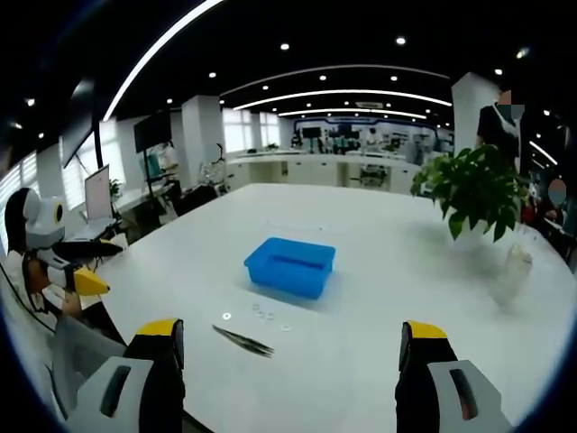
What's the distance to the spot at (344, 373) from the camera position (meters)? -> 0.205 meters.
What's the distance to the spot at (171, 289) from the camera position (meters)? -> 0.374 meters.
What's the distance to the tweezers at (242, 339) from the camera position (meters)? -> 0.270 meters.
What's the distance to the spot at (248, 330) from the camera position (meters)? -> 0.286 meters.
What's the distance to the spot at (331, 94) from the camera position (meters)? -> 4.315 meters.
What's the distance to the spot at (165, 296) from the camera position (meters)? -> 0.351 meters.
